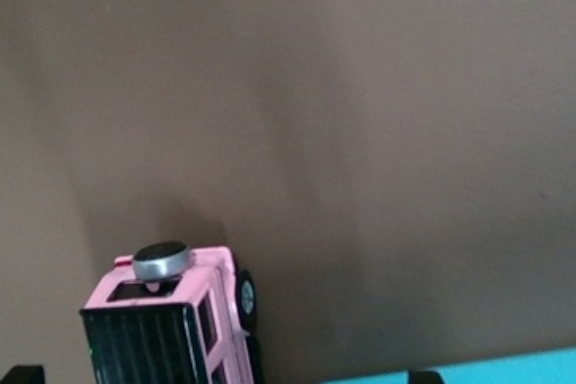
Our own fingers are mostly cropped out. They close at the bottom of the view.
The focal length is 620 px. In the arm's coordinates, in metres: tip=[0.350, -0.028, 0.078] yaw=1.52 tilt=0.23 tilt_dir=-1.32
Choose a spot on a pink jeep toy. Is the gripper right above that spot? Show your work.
Pink jeep toy: at (177, 378)
Going straight down, the gripper lands at: (286, 279)
Offset right in the picture ≈ -0.025 m
Offset up in the picture ≈ -0.014 m
Picture right, in the arm's axes = (cos(yaw), sin(yaw)) = (cos(1.52), sin(1.52)) = (0.051, 0.999)
Picture up, in the arm's axes = (-sin(yaw), cos(yaw)) = (-0.999, 0.051)
Move = offset right * picture right + offset up * picture up = -0.025 * (0.051, 0.999) + (-0.014) * (-0.999, 0.051) = (0.013, -0.026) m
New position = tip + move = (0.350, -0.028) + (0.013, -0.026) = (0.363, -0.054) m
Distance to move = sqrt(0.013^2 + (-0.026)^2) = 0.029 m
Lined up (within 0.02 m)? 0.029 >= 0.02, so no
